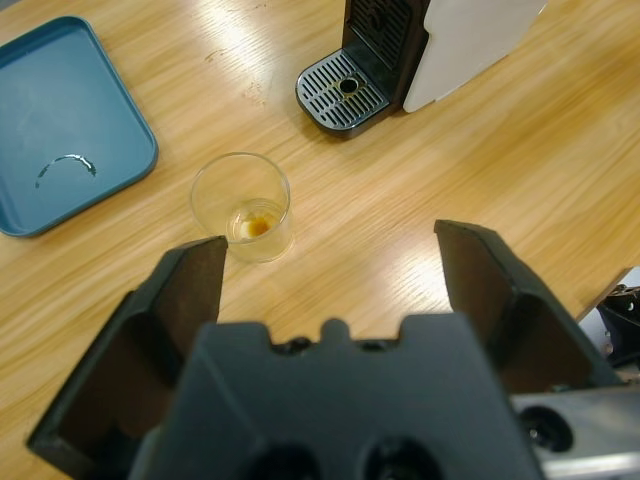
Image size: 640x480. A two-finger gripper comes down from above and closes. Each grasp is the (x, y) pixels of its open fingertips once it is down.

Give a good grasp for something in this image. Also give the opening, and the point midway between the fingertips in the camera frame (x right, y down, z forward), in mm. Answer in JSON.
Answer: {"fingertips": [[191, 215], [295, 182]], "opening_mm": 87, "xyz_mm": [-66, -49, 240]}

